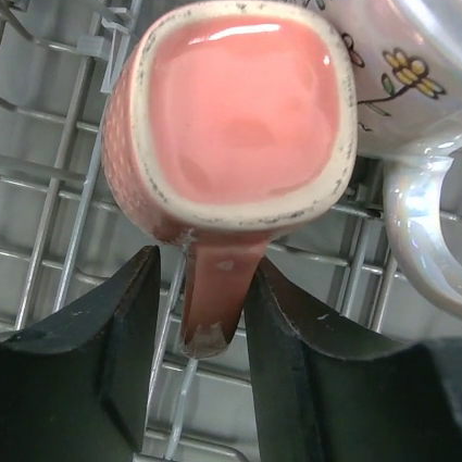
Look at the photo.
How far should you strafe to line up with the pink mug located at (229,120) in cm?
Right by 0.5 cm
Exercise: find the lateral displacement from the fingertips to the white mug located at (429,38).
(A) right by 3.4 cm
(B) left by 3.4 cm
A
